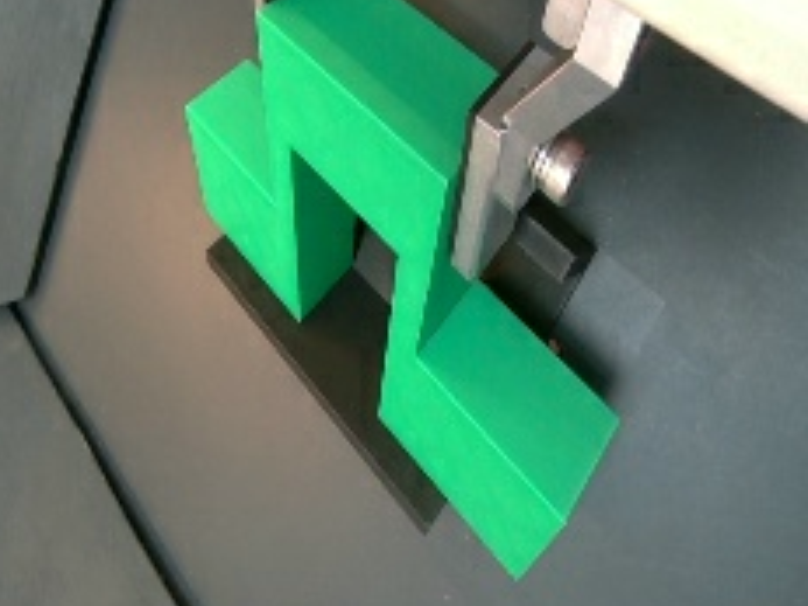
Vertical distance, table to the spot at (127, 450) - 0.0 cm
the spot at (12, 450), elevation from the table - 3.0 cm
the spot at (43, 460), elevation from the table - 2.2 cm
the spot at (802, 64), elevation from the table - 12.5 cm
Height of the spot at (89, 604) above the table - 3.1 cm
